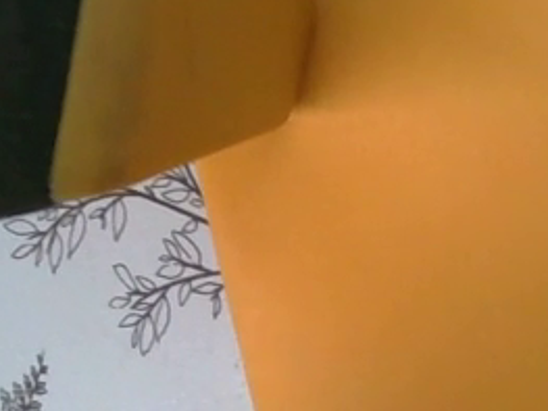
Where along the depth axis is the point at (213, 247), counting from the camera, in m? Maybe 0.099 meters.
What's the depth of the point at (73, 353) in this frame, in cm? It's 11.3 centimeters away.
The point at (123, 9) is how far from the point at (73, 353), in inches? Around 2.6 inches, point to point.
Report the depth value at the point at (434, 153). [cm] 8.3 centimeters from the camera.
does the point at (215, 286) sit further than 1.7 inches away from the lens Yes
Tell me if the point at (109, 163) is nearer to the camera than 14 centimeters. Yes
